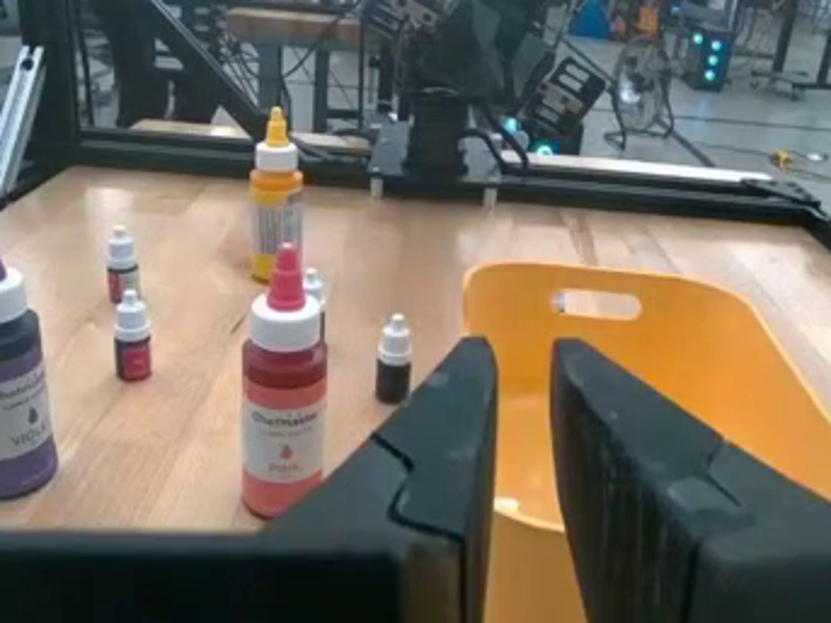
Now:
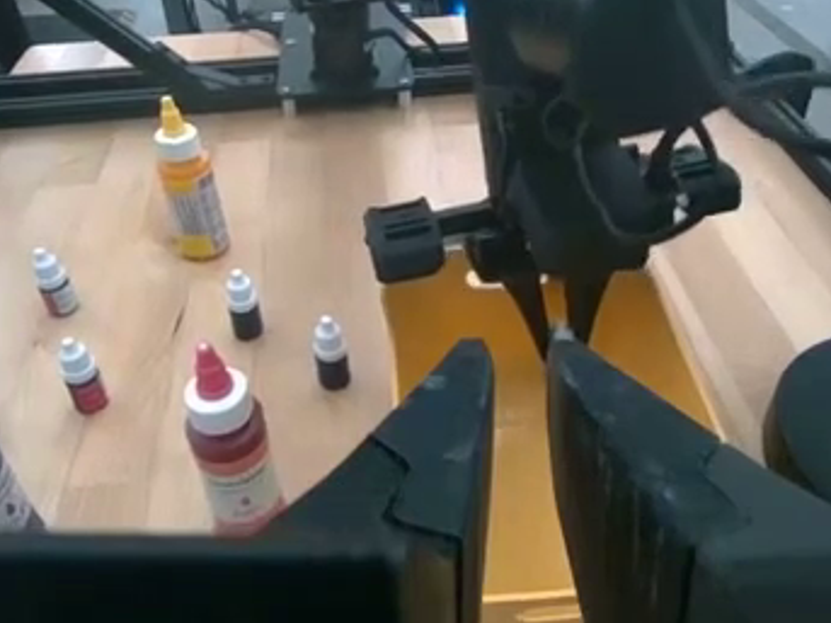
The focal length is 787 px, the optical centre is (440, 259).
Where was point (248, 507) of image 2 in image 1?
[287, 463]
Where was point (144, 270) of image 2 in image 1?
[211, 284]
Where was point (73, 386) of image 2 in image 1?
[123, 345]
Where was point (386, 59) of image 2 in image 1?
[477, 160]
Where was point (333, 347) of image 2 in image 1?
[398, 350]
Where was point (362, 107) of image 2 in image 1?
[446, 202]
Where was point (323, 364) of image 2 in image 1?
[384, 368]
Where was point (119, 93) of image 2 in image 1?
[220, 152]
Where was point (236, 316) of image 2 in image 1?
hidden
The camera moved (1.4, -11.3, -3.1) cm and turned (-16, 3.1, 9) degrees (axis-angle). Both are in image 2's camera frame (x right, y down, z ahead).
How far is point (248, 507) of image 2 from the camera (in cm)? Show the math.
Same point in image 1: (287, 463)
Lens distortion: small
Corrected for the turn = (287, 463) rotated by (16, -3.1, -9) degrees = (265, 265)
Shift in y = 265 - 507 = -242 px
Pixels from centre = 265 - 259 = 6 px
Depth = (focal length * move down - pixels from centre * move ahead) / shift = (787 * (-11.3) - 6 * (-3.1)) / (-242) = (-8893.1 - (-18.6)) / (-242) = -8874.5 / (-242) = 36.7 cm
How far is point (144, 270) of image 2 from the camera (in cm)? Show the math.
Same point in image 1: (211, 284)
Lens distortion: small
Corrected for the turn = (211, 284) rotated by (16, -3.1, -9) degrees = (147, 101)
Shift in y = 101 - 270 = -169 px
Pixels from centre = 101 - 259 = -158 px
Depth = (focal length * move down - pixels from centre * move ahead) / shift = (787 * (-11.3) - (-158) * (-3.1)) / (-169) = (-8893.1 - 489.8) / (-169) = -9382.9 / (-169) = 55.5 cm
